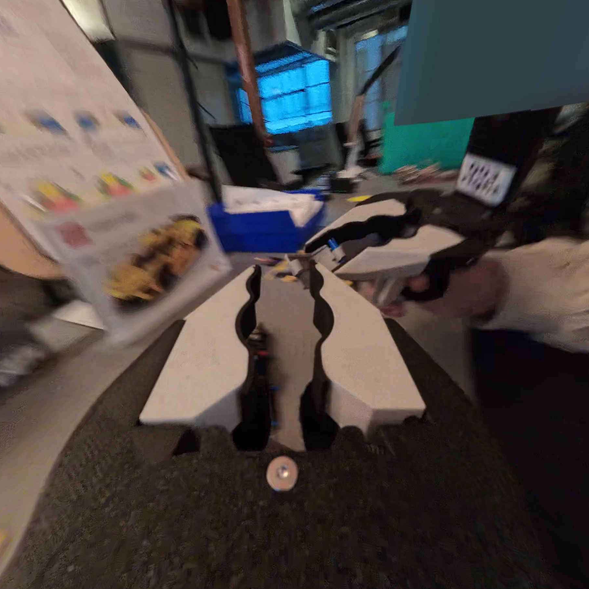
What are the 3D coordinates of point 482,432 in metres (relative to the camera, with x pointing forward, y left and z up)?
(0.062, -0.043, -0.032)

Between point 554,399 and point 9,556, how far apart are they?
421mm

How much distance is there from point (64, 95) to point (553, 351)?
71.5cm

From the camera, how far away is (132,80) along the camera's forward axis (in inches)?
141.93

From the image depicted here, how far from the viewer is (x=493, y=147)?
193mm

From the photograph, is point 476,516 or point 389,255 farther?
point 389,255

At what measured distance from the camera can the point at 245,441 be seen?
22.8cm

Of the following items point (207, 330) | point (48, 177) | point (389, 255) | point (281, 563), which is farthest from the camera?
point (48, 177)

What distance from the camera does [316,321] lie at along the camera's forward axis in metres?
0.112

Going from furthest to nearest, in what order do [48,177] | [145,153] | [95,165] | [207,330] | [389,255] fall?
[145,153] > [95,165] > [48,177] > [389,255] > [207,330]

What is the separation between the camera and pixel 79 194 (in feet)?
1.234

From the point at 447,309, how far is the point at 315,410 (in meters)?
0.160

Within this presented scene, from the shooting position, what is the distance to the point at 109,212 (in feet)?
1.160

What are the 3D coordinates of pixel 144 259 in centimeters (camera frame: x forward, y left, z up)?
(40.1, 23.3, 5.4)

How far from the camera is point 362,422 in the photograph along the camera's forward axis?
66 mm

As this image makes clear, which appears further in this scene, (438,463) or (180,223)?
(180,223)

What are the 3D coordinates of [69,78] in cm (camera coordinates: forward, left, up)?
(40.6, 36.0, 34.4)

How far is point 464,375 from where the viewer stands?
0.883ft

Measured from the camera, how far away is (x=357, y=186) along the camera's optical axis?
47.46 inches

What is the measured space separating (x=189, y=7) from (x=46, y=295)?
597.6 cm

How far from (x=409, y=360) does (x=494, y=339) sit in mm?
268

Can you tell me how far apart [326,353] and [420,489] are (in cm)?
3.9

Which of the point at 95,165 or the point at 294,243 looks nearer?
the point at 95,165
